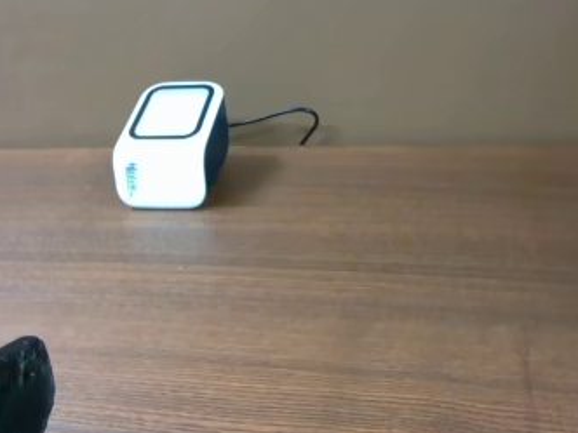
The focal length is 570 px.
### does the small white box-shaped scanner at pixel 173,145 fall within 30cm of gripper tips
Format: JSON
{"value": false}

